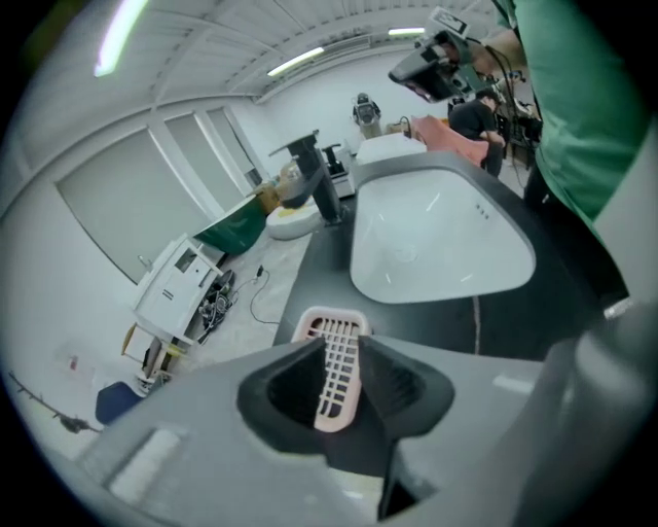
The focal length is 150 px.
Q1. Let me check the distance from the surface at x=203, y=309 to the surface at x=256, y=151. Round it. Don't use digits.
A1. Three hundred fifty-three centimetres.

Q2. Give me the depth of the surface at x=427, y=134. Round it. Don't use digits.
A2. One hundred ten centimetres.

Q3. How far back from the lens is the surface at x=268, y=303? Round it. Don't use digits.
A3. One hundred thirty-one centimetres.

